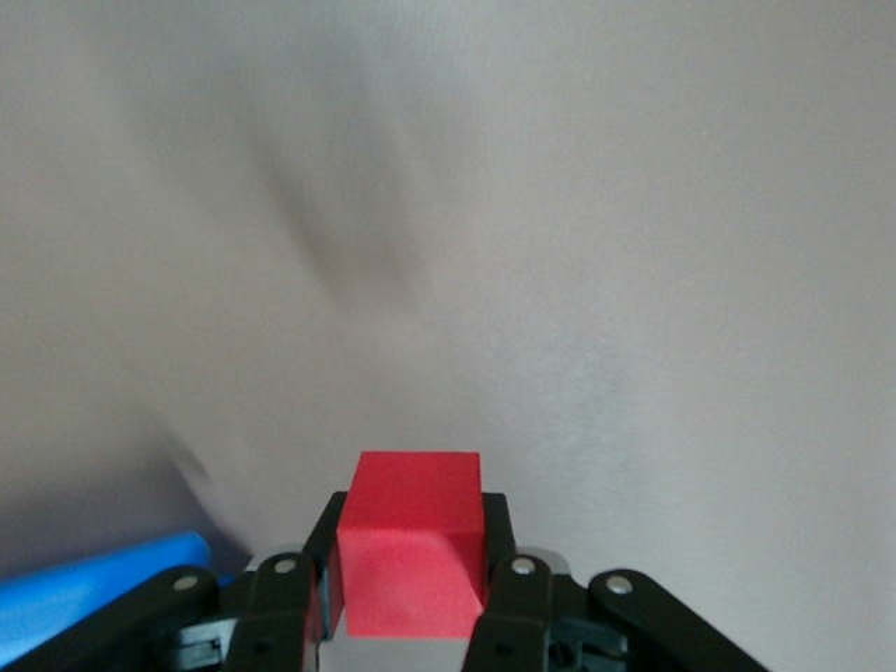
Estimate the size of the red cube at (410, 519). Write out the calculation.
True span ≈ 4.8 cm
Endpoints: (410, 452), (410, 637)
Span in pixels = 637 - 452 = 185 px
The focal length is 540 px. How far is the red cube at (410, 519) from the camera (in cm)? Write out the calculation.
Depth = focal length × true span / span in pixels = 540 × 4.8 / 185 = 14.0 cm
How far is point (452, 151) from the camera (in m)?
0.214
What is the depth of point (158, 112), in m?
0.209
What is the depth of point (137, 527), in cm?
27.8
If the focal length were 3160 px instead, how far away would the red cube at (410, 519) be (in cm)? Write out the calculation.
Depth = focal length × true span / span in pixels = 3160 × 4.8 / 185 = 82.0 cm
